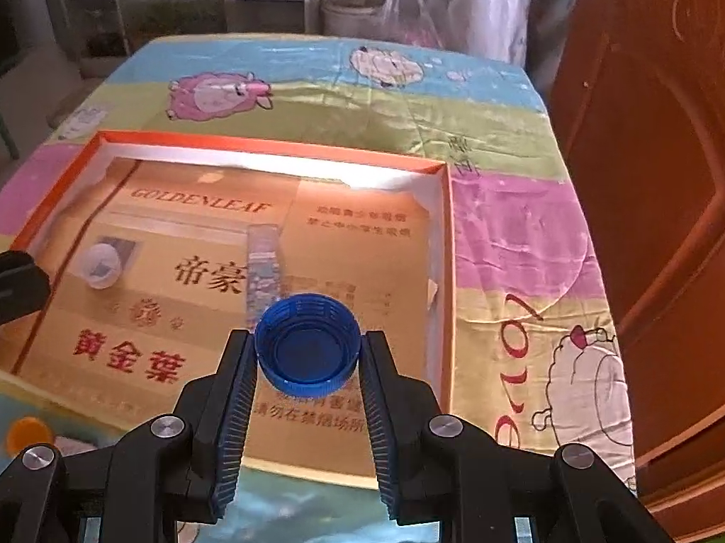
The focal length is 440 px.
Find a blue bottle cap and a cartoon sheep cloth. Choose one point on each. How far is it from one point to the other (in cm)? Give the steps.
Blue bottle cap: pixel (309, 338), depth ≈ 12.8 cm
Cartoon sheep cloth: pixel (588, 408), depth ≈ 21.3 cm
Offset in the image plane ≈ 18.7 cm
Depth offset = 21.3 - 12.8 = 8.5 cm
Straight-line distance = √(offset in the image plane² + depth offset²) = √(18.7² + 8.5²) = 20.5 cm
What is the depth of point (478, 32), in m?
1.189
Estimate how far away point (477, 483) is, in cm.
6.1
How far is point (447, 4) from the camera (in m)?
1.389
